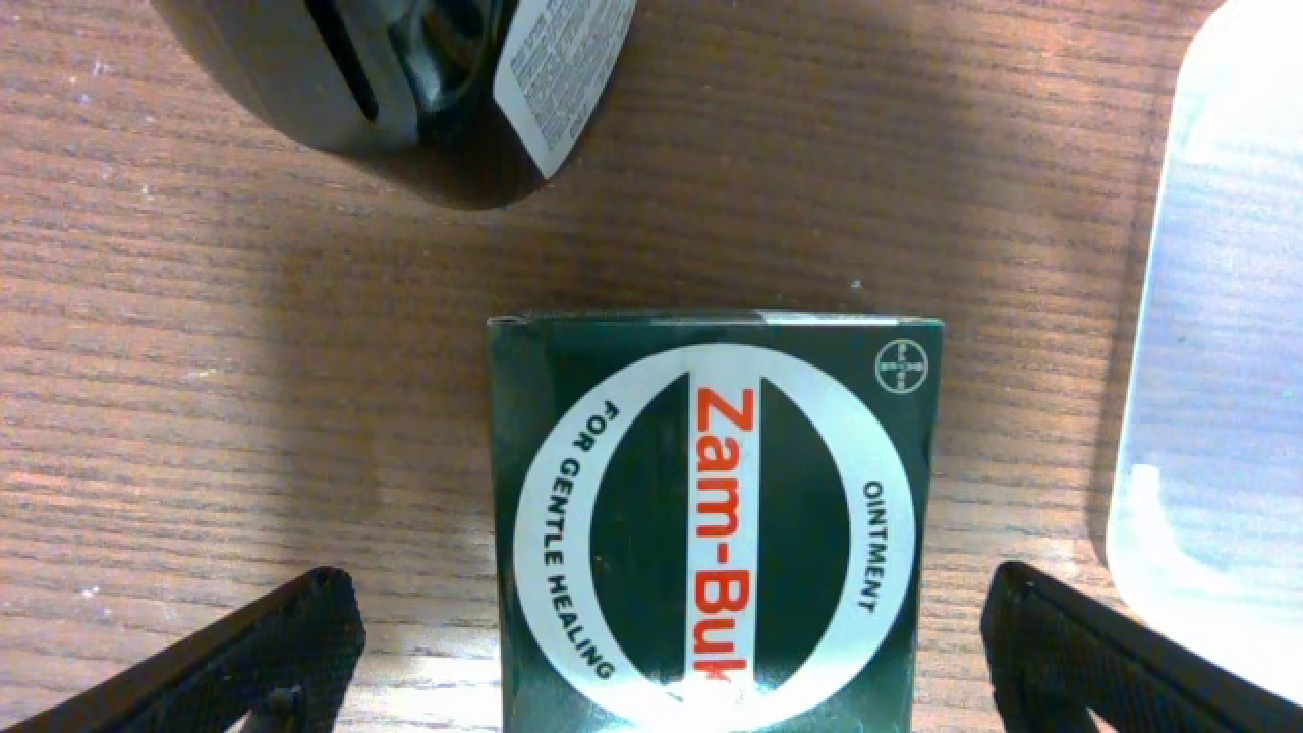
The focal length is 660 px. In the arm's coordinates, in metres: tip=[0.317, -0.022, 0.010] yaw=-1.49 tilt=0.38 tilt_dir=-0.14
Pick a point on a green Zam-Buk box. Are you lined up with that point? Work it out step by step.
Green Zam-Buk box: at (713, 438)
Going straight down, the gripper lands at: (650, 602)
Offset right in the image ≈ 0.008 m
Offset up in the image ≈ 0.025 m
Image right, in the arm's axes = (cos(yaw), sin(yaw)) = (cos(-1.49), sin(-1.49)) = (0.081, -0.997)
Image up, in the arm's axes = (-sin(yaw), cos(yaw)) = (0.997, 0.081)
Move = offset right * image right + offset up * image up = 0.008 * (0.081, -0.997) + 0.025 * (0.997, 0.081) = (0.026, -0.006) m
New position = tip + move = (0.317, -0.022) + (0.026, -0.006) = (0.343, -0.028) m
Distance to move = sqrt(0.026^2 + (-0.006)^2) = 0.027 m
Lined up (within 0.02 m)? 0.027 >= 0.02, so no
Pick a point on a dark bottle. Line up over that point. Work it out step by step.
Dark bottle: at (440, 90)
Going straight down, the gripper lands at: (650, 602)
Offset right in the image ≈ -0.021 m
Offset up in the image ≈ 0.061 m
Image right, in the arm's axes = (cos(yaw), sin(yaw)) = (cos(-1.49), sin(-1.49)) = (0.081, -0.997)
Image up, in the arm's axes = (-sin(yaw), cos(yaw)) = (0.997, 0.081)
Move = offset right * image right + offset up * image up = -0.021 * (0.081, -0.997) + 0.061 * (0.997, 0.081) = (0.059, 0.026) m
New position = tip + move = (0.317, -0.022) + (0.059, 0.026) = (0.376, 0.004) m
Distance to move = sqrt(0.059^2 + 0.026^2) = 0.064 m
Lined up before the move (within 0.02 m)? 0.064 >= 0.02, so no
